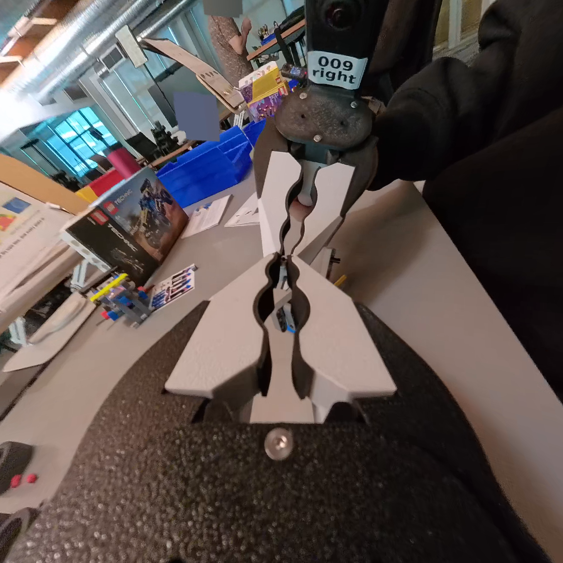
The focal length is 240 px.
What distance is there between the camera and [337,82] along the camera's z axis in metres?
0.18

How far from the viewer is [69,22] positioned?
13.960ft

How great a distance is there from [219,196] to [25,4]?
4650mm

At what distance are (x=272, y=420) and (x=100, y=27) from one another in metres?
7.40

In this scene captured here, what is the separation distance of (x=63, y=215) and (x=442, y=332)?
61.3 centimetres

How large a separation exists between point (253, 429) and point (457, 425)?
0.05 meters

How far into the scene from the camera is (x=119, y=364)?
303mm

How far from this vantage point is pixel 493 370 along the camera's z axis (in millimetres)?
140

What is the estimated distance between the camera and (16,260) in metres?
0.37

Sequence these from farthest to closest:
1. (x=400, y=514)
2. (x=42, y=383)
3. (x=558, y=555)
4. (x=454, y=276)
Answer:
(x=42, y=383), (x=454, y=276), (x=558, y=555), (x=400, y=514)

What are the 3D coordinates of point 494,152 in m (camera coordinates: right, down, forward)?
(0.161, -0.097, 0.179)

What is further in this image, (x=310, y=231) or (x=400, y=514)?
(x=310, y=231)

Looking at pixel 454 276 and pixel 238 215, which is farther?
pixel 238 215

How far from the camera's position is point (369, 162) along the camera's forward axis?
173mm

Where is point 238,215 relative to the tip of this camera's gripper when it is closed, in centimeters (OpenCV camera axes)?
(-8.7, -12.0, 32.7)

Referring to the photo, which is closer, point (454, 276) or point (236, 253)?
point (454, 276)

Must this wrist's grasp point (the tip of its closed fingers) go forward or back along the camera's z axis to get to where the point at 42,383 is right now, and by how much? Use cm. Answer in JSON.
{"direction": "forward", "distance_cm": 19.7}

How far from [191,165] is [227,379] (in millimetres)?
673

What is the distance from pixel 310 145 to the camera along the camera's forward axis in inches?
7.00

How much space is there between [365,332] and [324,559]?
0.06 metres

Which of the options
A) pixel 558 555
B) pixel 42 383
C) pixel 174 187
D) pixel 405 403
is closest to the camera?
pixel 405 403

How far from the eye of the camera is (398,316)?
188 mm

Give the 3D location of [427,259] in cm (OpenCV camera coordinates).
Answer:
(13.2, -2.0, 21.4)

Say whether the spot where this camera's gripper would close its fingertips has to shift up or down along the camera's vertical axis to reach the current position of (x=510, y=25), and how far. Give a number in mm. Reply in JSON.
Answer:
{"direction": "up", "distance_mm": 188}

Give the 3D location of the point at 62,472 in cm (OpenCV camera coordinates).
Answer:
(-20.6, 17.9, 22.2)

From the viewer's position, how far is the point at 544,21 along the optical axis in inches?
6.22

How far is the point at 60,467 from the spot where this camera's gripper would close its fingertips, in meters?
0.29
